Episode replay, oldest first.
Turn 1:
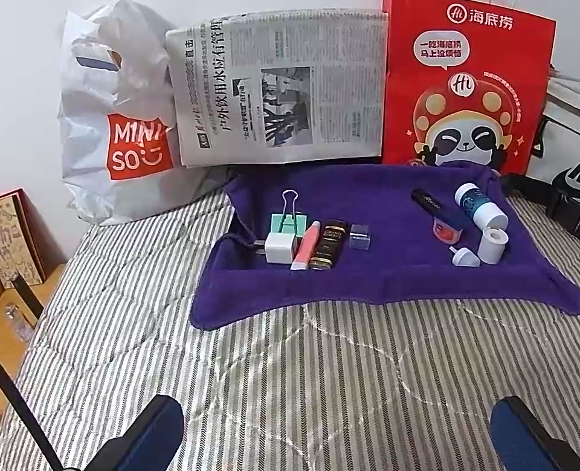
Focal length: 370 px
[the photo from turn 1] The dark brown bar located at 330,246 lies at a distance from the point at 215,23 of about 12 inches.
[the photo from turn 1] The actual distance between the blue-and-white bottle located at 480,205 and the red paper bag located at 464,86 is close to 6 inches.
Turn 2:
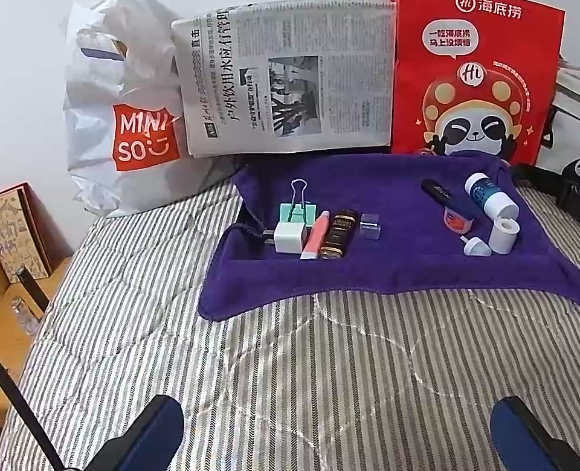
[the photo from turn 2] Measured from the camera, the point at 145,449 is 3 inches away.
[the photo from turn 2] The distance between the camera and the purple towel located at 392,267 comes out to 12 inches.
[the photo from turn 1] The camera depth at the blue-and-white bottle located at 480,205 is 16 inches.
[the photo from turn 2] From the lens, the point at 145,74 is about 14 inches away.
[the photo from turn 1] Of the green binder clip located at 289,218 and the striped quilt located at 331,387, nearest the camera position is the striped quilt.
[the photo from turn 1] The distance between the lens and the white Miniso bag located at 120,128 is 16 inches.
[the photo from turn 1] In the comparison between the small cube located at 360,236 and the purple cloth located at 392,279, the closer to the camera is the purple cloth.
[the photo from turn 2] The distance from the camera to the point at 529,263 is 12 inches.
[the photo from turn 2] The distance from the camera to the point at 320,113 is 18 inches.
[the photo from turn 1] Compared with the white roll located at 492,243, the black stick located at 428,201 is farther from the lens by 4 inches.
